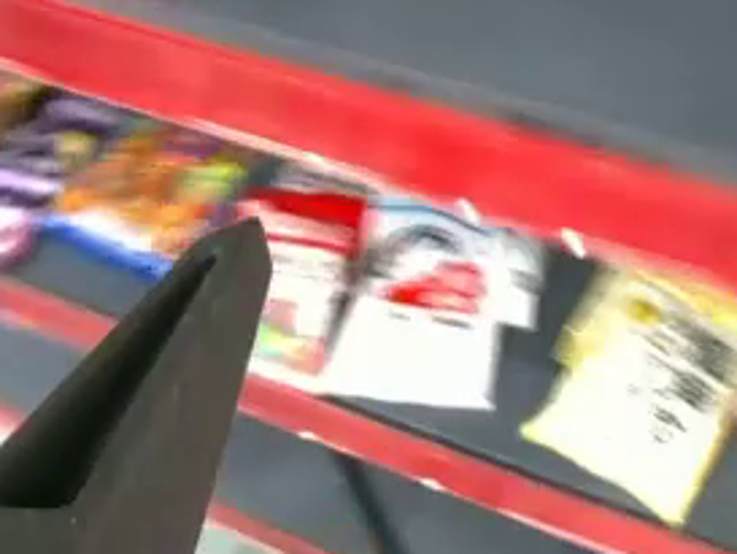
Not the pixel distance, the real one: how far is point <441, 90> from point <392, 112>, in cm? Around 2.1 cm.
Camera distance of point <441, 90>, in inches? 13.6 in from the camera.
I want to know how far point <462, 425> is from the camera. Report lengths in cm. Around 72.0 cm.
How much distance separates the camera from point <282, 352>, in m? Close to 0.784 m.
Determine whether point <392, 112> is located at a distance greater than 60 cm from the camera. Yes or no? no
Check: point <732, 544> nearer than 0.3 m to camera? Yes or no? no
